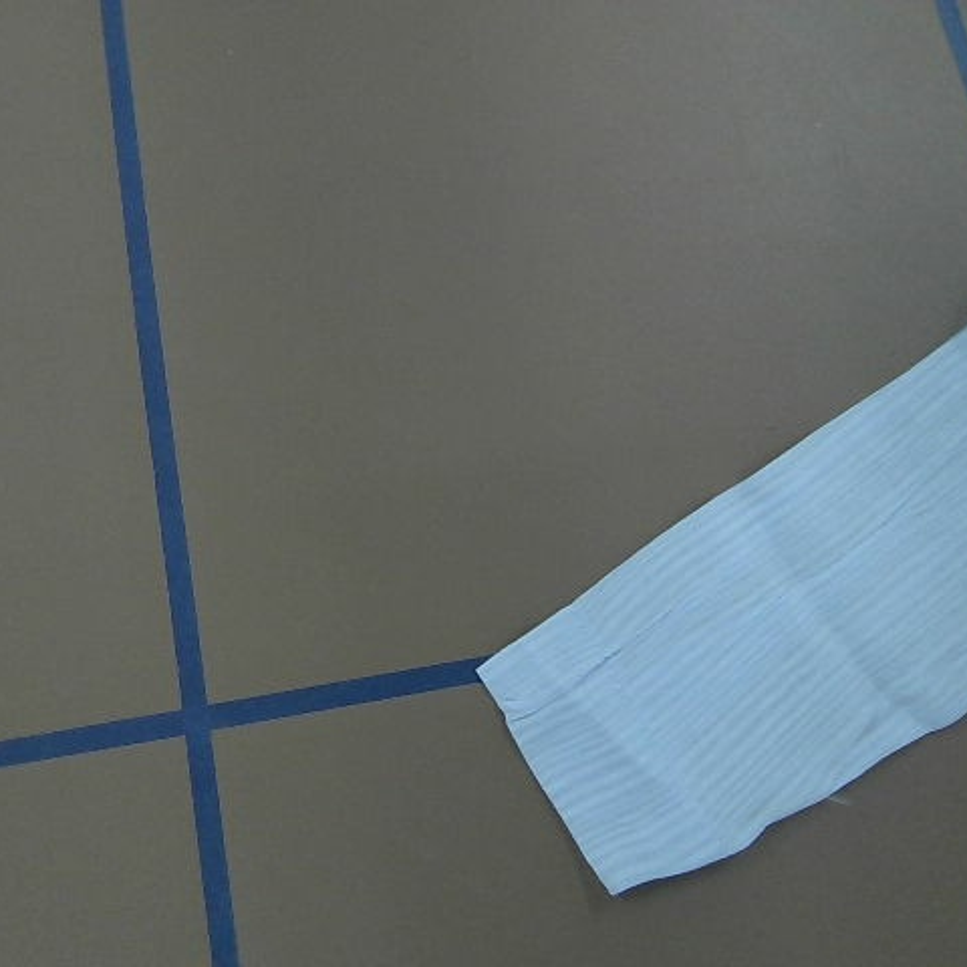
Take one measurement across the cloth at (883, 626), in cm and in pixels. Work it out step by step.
True size: about 12.7 cm
Endpoints: (762, 469), (955, 720)
Size in pixels = sqrt((955 - 762)^2 + (720 - 469)^2) = 317 px
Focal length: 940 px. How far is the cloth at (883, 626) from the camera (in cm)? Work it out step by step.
Distance from the camera = focal length * true size / size in pixels = 940 * 12.7 / 317 = 37.7 cm
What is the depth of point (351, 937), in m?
0.36
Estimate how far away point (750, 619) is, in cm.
38.8
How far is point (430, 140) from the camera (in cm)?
43.0
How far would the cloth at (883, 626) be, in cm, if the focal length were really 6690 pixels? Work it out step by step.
Distance from the camera = focal length * true size / size in pixels = 6690 * 12.7 / 317 = 268.0 cm
